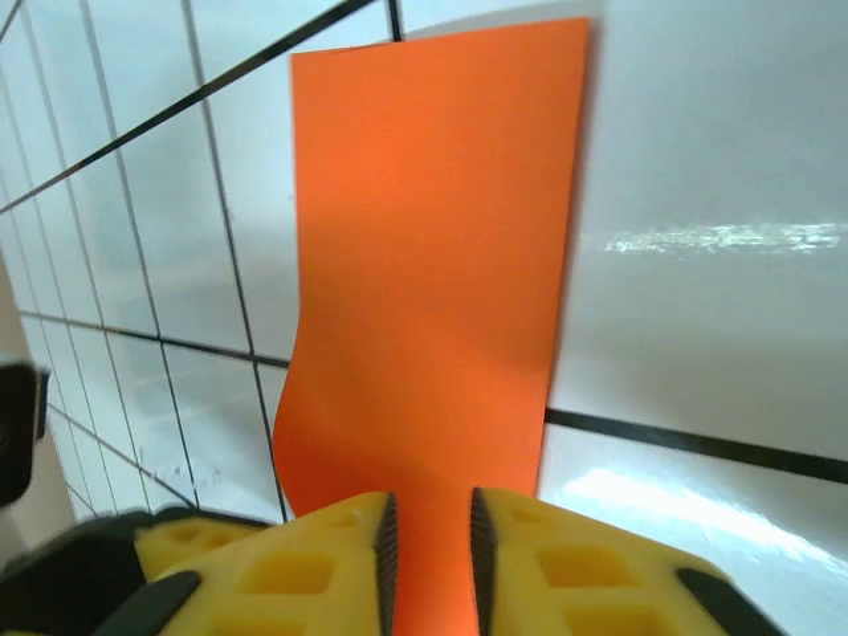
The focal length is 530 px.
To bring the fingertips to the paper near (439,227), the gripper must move 0.2 centimetres right, 3.7 centimetres up and 5.5 centimetres forward.
